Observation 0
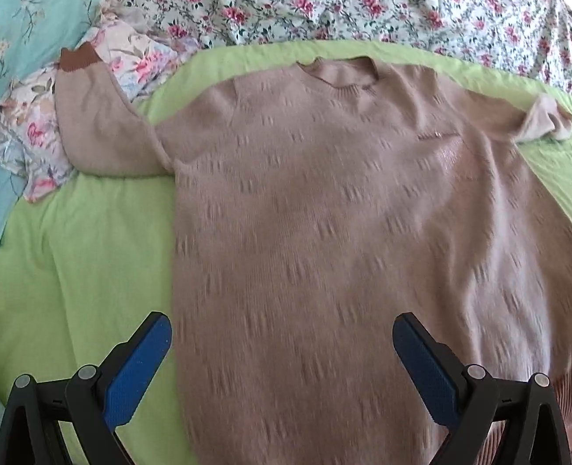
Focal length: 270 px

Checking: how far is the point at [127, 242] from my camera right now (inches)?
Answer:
Along the camera's viewing axis, the point at [127, 242] is 9.5 inches out.
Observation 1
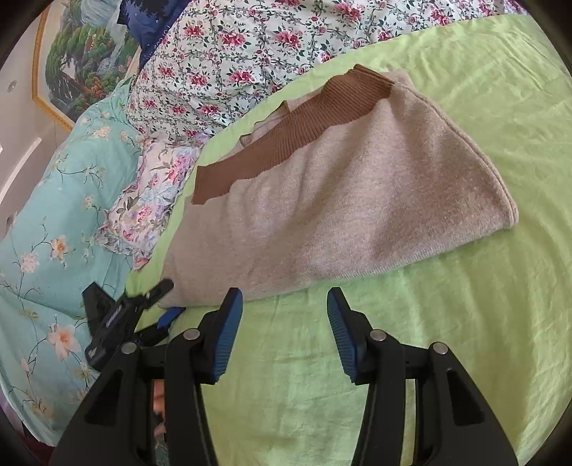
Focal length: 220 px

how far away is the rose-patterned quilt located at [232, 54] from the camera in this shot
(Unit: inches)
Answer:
In camera coordinates, the rose-patterned quilt located at [232, 54] has a depth of 13.3 inches.
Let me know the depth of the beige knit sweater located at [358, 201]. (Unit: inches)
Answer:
The range from the camera to the beige knit sweater located at [358, 201] is 6.2 inches.
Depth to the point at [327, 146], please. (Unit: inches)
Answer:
The distance from the camera to the point at [327, 146] is 8.4 inches.
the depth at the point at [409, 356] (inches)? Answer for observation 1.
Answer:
The distance between the lens and the point at [409, 356] is 2.7 inches.
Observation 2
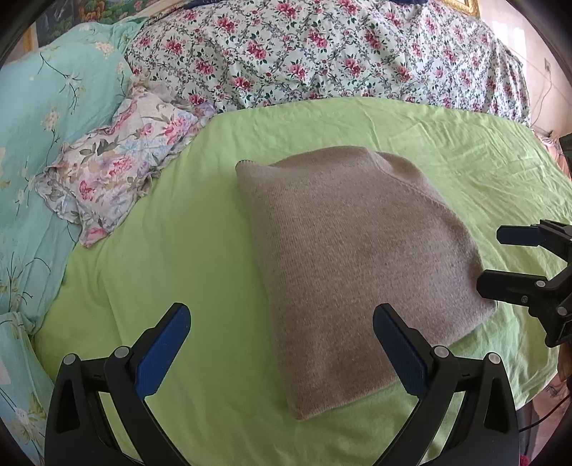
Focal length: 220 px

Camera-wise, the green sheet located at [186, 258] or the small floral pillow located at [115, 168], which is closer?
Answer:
The nearer to the camera, of the green sheet located at [186, 258] and the small floral pillow located at [115, 168], is the green sheet.
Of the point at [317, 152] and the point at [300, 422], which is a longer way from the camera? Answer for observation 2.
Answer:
Comparing the point at [317, 152] with the point at [300, 422], the object at greater depth is the point at [317, 152].
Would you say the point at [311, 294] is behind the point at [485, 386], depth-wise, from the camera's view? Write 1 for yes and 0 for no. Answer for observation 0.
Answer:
1
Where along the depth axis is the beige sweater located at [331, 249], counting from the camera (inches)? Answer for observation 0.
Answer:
The z-distance from the camera to the beige sweater located at [331, 249] is 8.4 inches.
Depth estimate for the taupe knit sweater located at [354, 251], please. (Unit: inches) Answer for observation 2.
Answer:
The taupe knit sweater located at [354, 251] is at a depth of 6.9 inches.
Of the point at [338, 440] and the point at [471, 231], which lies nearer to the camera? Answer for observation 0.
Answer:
Measured from the camera, the closer of the point at [338, 440] and the point at [471, 231] is the point at [338, 440].
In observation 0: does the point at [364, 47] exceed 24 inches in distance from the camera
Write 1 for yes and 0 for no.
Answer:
0
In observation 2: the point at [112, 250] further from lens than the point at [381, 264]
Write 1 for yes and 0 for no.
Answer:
1
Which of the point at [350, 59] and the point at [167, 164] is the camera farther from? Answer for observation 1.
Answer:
In terms of distance to the camera, between the point at [350, 59] and the point at [167, 164] the larger belongs to the point at [167, 164].
